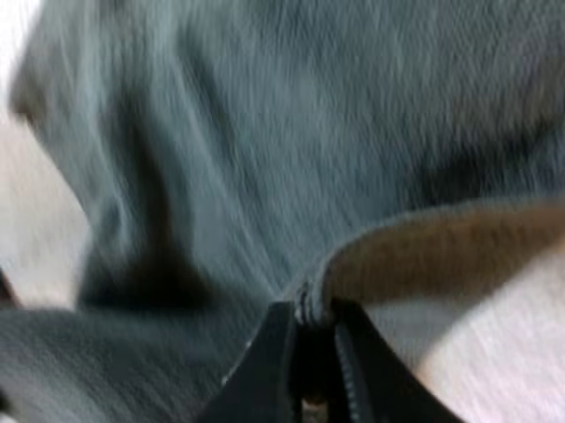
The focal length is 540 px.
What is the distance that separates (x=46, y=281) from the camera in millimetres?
390

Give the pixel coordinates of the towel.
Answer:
(266, 132)

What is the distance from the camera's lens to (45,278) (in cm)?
39.0

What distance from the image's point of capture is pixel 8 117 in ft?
1.130

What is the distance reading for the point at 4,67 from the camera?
0.322 metres

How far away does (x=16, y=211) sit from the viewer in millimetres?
386

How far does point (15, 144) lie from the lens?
356 mm
